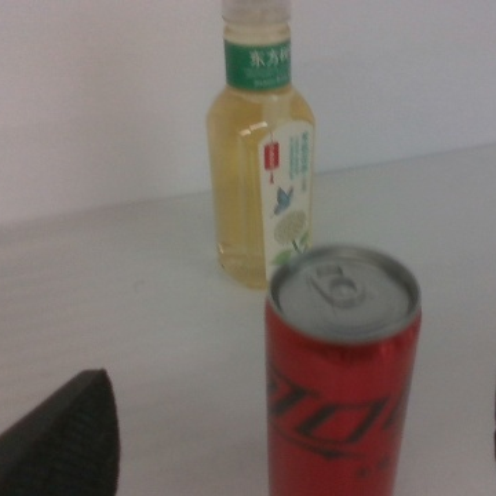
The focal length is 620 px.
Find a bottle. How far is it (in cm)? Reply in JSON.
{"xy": [261, 121], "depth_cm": 38.5}
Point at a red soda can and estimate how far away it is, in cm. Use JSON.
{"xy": [343, 314], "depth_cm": 21.7}
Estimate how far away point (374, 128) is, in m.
0.591
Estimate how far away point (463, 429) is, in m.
0.355
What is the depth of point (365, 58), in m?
0.543
